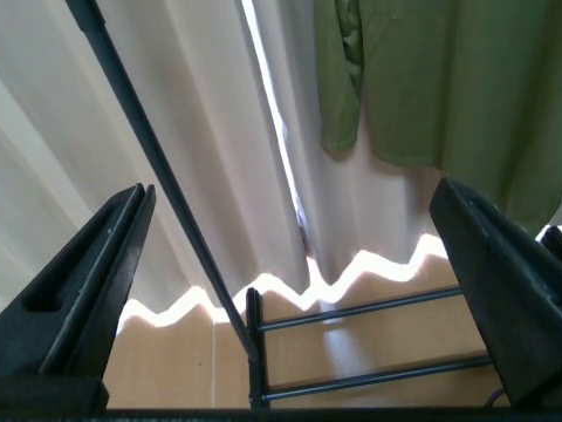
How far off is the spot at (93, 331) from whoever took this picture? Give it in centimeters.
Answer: 10.0
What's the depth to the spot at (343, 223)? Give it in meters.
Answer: 0.873
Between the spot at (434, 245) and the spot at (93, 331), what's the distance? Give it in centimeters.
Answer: 96.5
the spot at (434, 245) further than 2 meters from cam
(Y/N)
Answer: N.
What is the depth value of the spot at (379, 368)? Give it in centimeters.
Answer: 81.9
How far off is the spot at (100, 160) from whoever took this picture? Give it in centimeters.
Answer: 68.6
